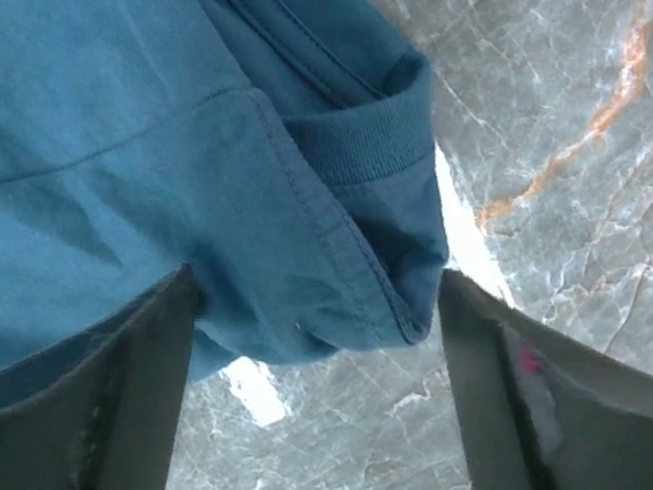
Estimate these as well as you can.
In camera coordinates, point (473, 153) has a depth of eighteen centimetres.
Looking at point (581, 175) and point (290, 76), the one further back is point (581, 175).
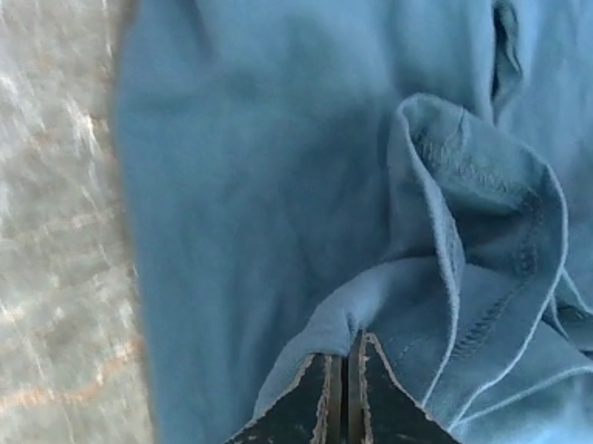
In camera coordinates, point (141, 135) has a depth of eighteen centimetres.
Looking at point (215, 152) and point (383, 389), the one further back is point (215, 152).
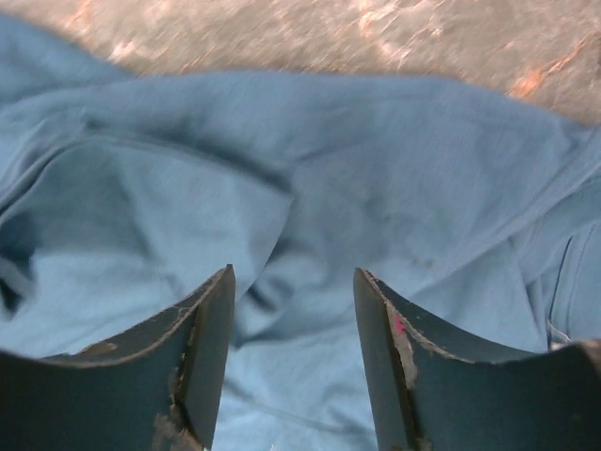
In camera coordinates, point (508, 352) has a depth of seven centimetres.
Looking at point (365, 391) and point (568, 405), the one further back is point (365, 391).
